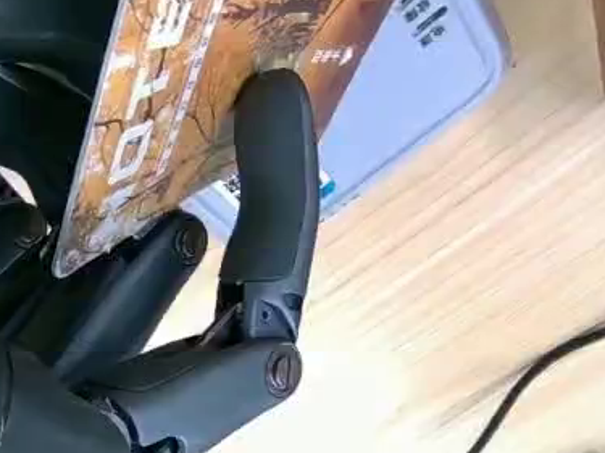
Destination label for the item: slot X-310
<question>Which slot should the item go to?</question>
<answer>Slot X-310</answer>
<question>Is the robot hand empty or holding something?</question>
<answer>Holding something</answer>
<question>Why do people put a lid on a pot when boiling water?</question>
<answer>The lid traps heat, so the water boils faster.</answer>
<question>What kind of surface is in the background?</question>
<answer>A light wood-grain surface</answer>
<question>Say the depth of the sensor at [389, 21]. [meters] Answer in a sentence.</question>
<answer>In this image, the depth of the sensor at [389, 21] is roughly 0.150 m.</answer>
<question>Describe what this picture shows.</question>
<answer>A black robotic hand grips an orange-brown card with white lettering above a pale blue object on a light wood-grain surface, with a black cable at the lower right.</answer>
